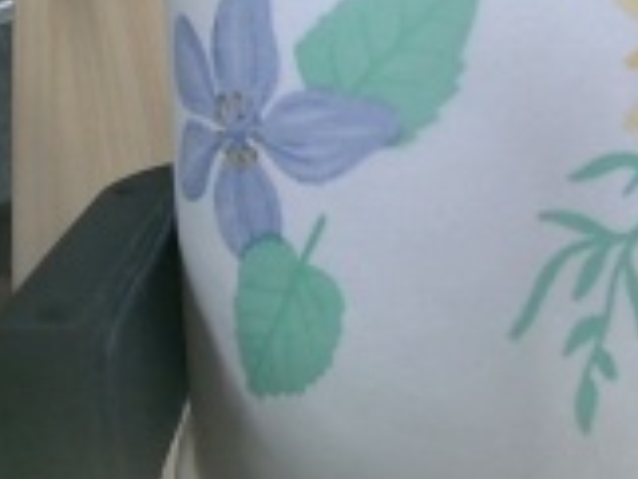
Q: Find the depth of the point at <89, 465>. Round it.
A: about 6 cm
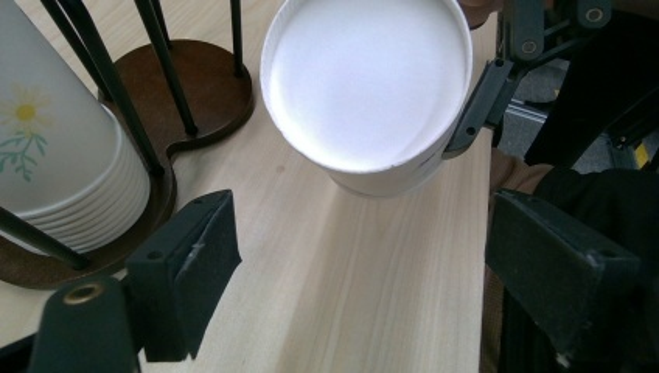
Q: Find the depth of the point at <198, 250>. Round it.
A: about 7 cm
